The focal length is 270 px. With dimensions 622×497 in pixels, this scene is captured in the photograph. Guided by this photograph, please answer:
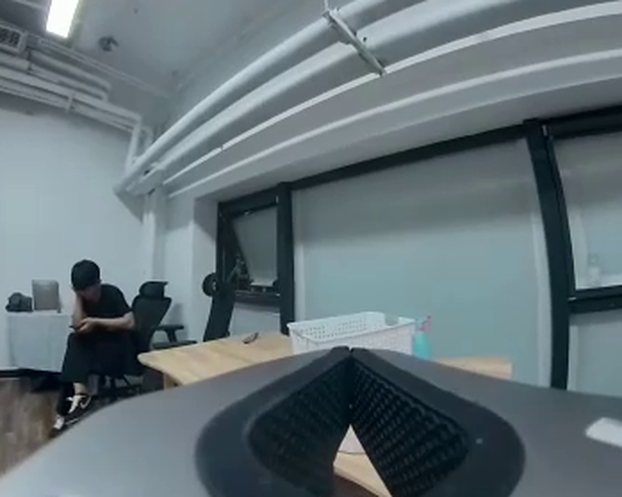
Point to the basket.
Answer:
(353,335)

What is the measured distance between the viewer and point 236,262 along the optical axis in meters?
2.789

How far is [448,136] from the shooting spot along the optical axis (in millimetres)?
1264

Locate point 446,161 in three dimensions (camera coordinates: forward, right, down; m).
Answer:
(1.379, 0.779, -0.502)

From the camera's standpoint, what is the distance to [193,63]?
2488 mm

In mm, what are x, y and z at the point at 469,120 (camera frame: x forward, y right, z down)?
(1076, 762, -619)

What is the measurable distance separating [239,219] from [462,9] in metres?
2.475

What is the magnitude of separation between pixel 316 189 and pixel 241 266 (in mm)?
1289

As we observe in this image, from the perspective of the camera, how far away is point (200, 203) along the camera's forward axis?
257.0cm

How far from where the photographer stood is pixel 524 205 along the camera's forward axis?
1.110m

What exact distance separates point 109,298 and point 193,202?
3.774ft

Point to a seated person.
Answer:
(98, 332)

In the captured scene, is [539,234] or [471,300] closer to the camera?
[539,234]

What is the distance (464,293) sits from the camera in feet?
4.319

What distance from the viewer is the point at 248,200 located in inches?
95.18

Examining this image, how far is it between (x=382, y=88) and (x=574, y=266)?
4.366ft

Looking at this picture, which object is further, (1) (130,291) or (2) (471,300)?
(1) (130,291)

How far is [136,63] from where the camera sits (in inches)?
93.82

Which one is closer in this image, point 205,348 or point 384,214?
point 205,348
